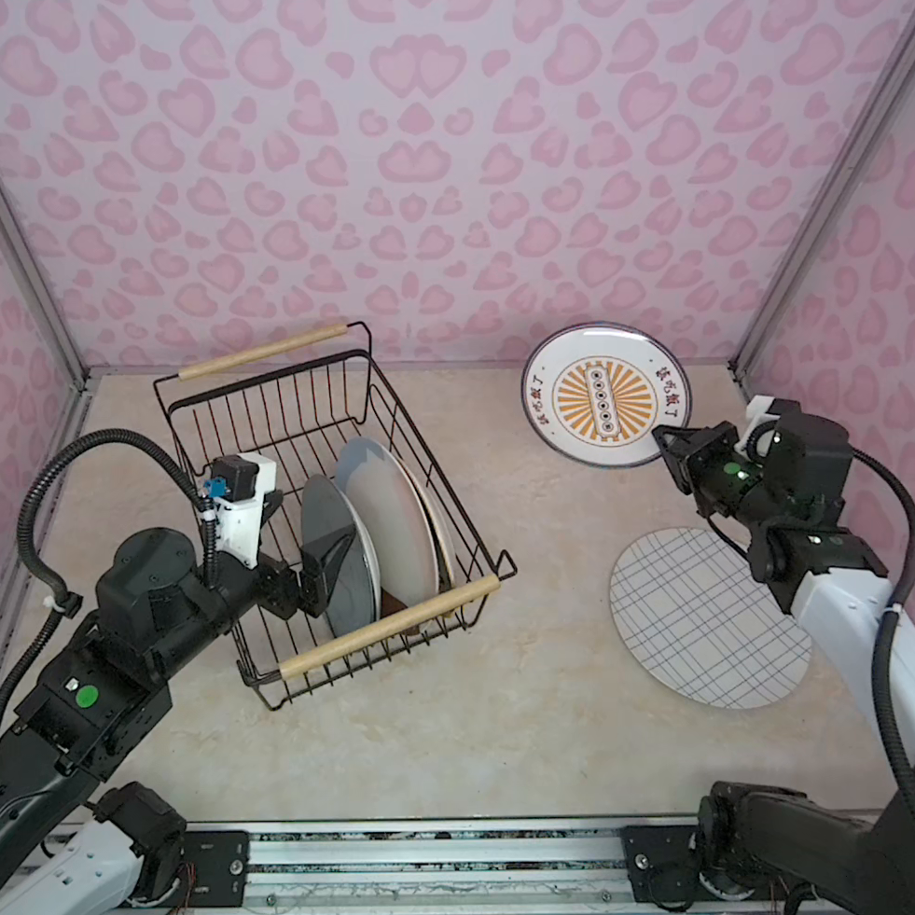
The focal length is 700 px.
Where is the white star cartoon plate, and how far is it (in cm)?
(442, 557), 78.4 cm
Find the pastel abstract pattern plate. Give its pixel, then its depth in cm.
(394, 505), 81.4 cm
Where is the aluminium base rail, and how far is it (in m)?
(474, 868), 0.756 m
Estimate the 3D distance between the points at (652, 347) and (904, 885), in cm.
58.1
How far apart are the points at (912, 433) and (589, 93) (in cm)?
60.5
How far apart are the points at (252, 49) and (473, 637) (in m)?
0.798
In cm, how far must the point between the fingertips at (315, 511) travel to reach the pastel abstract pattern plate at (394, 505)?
15.7
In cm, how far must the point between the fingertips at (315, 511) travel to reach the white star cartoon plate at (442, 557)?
18.2
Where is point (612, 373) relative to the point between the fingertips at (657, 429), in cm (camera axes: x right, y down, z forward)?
-3.9, -6.9, 4.1
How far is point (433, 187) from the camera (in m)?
1.008
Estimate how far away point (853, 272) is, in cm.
99.7
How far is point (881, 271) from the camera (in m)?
0.949
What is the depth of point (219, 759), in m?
0.825
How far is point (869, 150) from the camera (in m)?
0.930
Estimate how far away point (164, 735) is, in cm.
84.4
